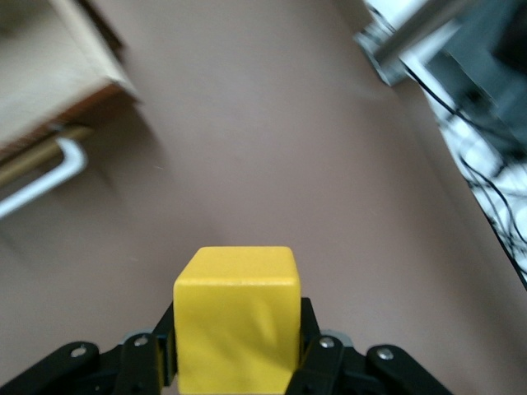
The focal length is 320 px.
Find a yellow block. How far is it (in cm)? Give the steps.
Pixel: (236, 294)
Opposite edges: (175, 320), (299, 320)
Size in the image = 299 − 175 = 124 px
True size ≈ 5.0 cm
Depth = focal length × true size / size in the image = 320 × 5.0 / 124 = 12.9 cm
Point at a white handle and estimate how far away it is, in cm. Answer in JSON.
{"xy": [74, 164], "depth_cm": 32.3}
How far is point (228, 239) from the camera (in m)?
0.496
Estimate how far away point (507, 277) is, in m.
0.544
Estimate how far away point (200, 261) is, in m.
0.153
